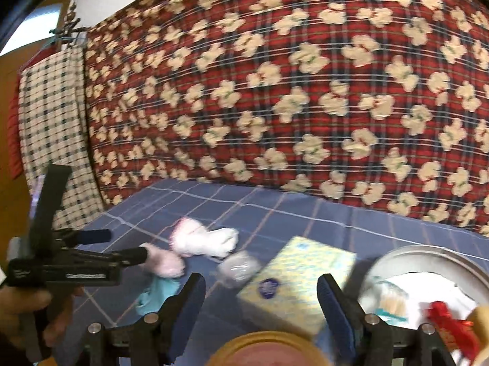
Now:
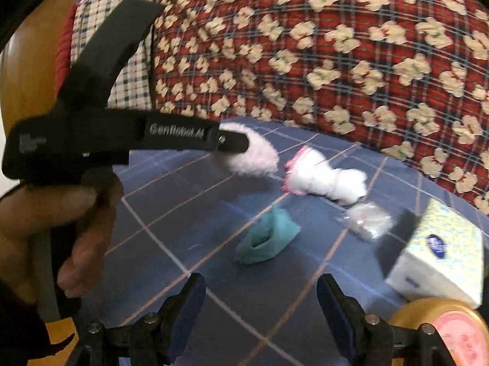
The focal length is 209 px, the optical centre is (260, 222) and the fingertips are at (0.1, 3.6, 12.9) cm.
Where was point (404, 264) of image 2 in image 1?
[244, 307]
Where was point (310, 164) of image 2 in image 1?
[185, 234]
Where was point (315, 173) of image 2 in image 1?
[189, 241]
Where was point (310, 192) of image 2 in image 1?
[193, 254]
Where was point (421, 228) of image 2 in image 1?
[259, 274]
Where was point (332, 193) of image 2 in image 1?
[206, 253]
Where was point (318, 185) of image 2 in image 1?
[193, 249]
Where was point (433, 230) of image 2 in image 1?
[272, 274]
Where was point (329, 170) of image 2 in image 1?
[201, 236]
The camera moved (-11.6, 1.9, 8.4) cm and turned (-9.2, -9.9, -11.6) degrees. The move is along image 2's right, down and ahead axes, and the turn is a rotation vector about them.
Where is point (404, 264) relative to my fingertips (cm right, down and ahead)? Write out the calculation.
Same point in image 1: (244, 307)
Lens distortion: too large to triangulate
Depth ≈ 14.2 cm
Right of the camera ≈ 12.1 cm
Down from the camera ≈ 3.6 cm
From the fingertips = (right, down, depth) - fingertips = (12.1, 3.6, 14.2) - (0.1, 3.6, 12.9) = (12.0, 0.0, 1.3) cm
Between the fingers? no
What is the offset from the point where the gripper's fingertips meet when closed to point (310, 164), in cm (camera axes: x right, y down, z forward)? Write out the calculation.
Same point in image 1: (185, 234)
Lens distortion: too large to triangulate
Depth ≈ 23.3 cm
Right of the camera ≈ 5.9 cm
Down from the camera ≈ -6.8 cm
From the fingertips = (right, down, depth) - fingertips = (5.9, -6.8, 23.3) - (0.1, 3.6, 12.9) = (5.8, -10.4, 10.4) cm
Between the fingers? no
